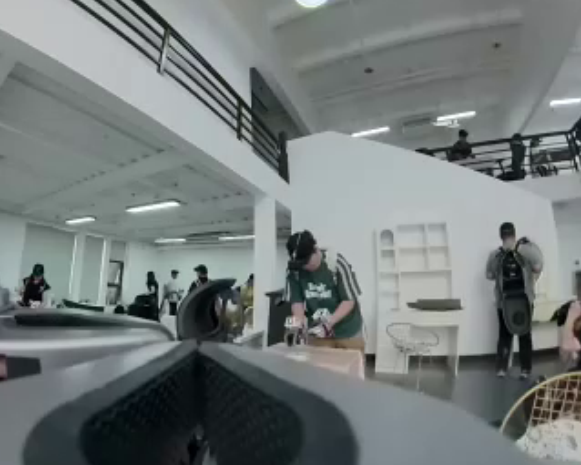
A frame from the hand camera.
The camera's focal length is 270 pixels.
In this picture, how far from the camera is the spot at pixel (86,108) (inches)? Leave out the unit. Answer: 70.3
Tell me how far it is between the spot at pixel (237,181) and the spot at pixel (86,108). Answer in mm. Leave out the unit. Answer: 1924
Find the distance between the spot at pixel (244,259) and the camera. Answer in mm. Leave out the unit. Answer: 6211
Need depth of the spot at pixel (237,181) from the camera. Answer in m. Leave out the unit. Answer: 3.309
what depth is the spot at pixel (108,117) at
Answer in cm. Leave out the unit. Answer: 198.2
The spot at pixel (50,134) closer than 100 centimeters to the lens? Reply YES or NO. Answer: NO
